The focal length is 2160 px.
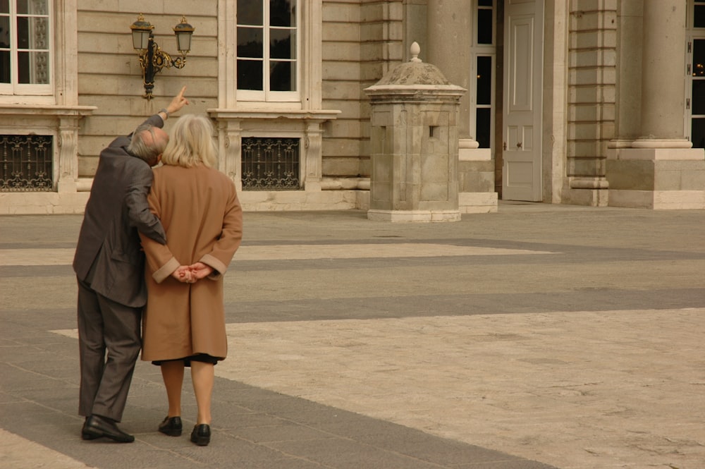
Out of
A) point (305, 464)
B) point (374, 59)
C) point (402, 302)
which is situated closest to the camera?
point (305, 464)

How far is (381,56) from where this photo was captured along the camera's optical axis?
40.2m

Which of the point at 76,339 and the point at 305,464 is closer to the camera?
the point at 305,464

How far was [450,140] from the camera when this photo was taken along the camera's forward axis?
33.4m

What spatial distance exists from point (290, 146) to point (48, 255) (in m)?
16.9

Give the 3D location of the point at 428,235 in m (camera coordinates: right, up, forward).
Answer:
(1.03, -0.01, 29.44)

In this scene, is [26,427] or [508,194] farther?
[508,194]

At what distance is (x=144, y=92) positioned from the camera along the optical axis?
37563 millimetres

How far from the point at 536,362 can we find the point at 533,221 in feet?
71.5

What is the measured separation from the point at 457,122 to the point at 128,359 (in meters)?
24.2

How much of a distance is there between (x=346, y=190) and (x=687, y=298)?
23186 millimetres

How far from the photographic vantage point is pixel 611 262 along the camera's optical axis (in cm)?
2306

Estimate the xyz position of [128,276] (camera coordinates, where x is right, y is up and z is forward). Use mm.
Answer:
(-989, -187, 9541)

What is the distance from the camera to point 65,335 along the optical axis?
47.0 feet

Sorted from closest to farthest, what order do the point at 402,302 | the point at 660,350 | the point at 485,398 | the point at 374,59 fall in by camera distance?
the point at 485,398
the point at 660,350
the point at 402,302
the point at 374,59

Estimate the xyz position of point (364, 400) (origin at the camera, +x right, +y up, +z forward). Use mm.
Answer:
(58, -833, 10812)

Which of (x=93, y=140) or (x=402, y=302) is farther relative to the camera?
(x=93, y=140)

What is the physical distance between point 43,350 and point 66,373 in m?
1.32

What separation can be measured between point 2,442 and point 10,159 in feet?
89.4

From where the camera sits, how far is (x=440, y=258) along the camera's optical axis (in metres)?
23.6

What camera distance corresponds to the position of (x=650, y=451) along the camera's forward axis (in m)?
9.08

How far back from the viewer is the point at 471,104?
4511 centimetres

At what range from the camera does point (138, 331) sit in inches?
379
